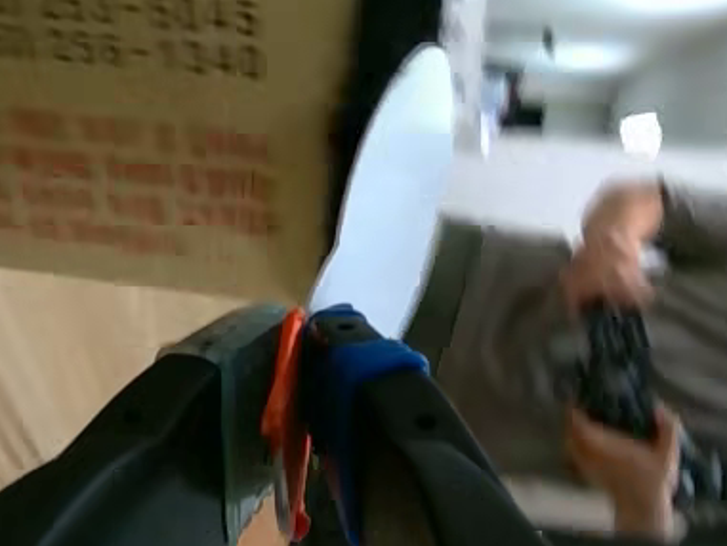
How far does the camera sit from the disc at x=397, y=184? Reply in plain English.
I'd say 15.2 centimeters.
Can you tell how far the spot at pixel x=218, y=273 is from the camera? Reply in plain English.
It's 16.8 centimeters away.
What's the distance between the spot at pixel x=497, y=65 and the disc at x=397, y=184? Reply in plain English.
I'd say 275.7 centimeters.
